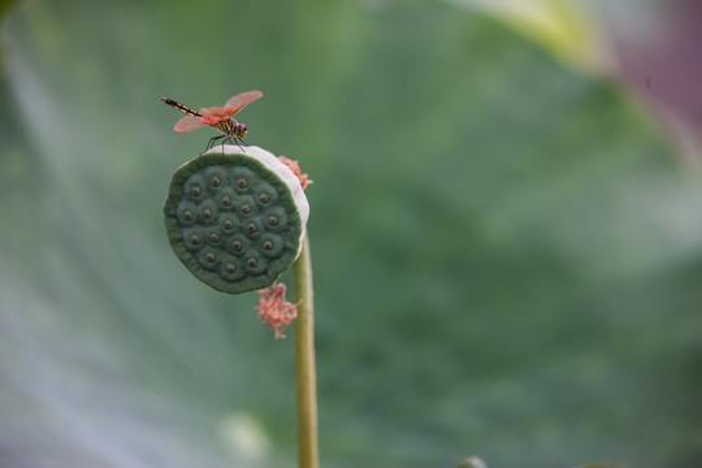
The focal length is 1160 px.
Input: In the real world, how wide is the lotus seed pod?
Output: 8.1 centimeters
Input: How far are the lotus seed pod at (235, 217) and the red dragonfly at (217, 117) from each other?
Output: 5.6 centimeters
